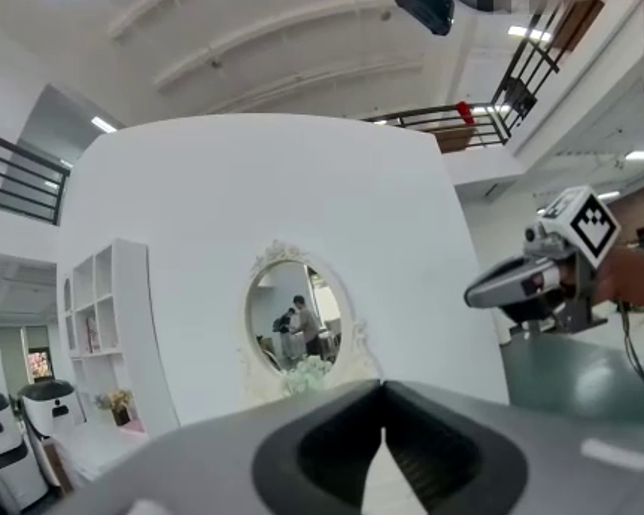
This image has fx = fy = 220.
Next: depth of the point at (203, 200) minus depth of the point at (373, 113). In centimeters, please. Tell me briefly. Roughly -381.5 cm.
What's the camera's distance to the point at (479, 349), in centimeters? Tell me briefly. 82.1 cm or so.
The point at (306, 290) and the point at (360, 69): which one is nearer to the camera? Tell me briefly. The point at (306, 290), by the look of it.
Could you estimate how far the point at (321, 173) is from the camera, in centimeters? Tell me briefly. About 114.2 cm.
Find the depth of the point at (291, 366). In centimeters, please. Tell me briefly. 107.7 cm.
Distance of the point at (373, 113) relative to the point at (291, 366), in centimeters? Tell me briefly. Around 603.8 cm.
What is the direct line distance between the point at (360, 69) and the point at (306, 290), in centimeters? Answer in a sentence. My estimate is 523.8 cm.
